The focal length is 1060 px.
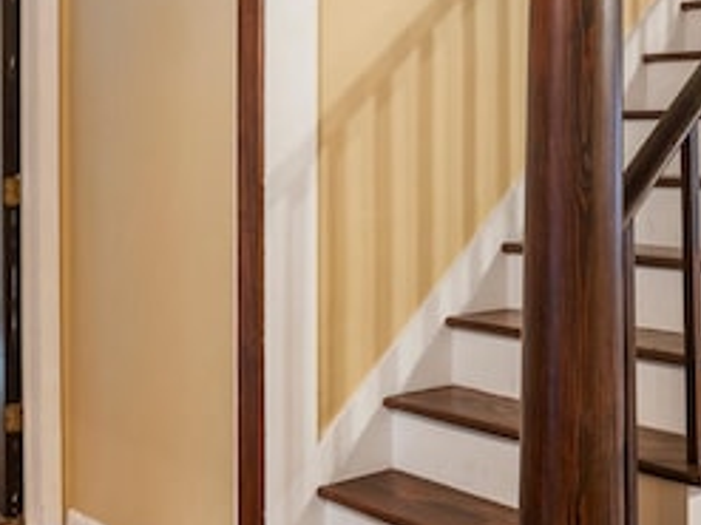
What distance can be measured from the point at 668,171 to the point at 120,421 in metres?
1.75

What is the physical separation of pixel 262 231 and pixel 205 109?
418 millimetres

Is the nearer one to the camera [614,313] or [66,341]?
[614,313]

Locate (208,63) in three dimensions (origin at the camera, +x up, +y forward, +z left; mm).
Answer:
(514, 2768, 357)

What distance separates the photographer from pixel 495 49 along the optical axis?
3.00 m

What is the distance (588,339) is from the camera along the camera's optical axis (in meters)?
1.77

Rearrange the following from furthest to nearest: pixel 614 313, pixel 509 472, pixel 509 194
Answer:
1. pixel 509 194
2. pixel 509 472
3. pixel 614 313

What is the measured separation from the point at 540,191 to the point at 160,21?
1555 mm

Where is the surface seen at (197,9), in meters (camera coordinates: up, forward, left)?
(0.66, 2.80, 0.39)

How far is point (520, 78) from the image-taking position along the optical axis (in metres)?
3.08

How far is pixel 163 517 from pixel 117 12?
4.70 ft

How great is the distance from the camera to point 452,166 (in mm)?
2960

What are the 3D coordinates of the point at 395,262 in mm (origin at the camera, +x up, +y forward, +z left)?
(2, 2858, -126)

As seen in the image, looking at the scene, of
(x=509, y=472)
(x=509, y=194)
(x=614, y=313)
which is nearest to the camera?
(x=614, y=313)

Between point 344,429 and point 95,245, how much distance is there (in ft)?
3.49

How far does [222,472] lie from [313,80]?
102cm

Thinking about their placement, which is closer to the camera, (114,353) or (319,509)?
(319,509)

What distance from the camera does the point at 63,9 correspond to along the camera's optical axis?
3405 millimetres

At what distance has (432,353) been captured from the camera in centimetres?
293

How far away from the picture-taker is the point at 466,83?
9.70 feet

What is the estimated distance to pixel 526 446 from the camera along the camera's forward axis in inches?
72.7

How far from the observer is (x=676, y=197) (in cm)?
282

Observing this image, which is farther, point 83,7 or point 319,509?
point 83,7
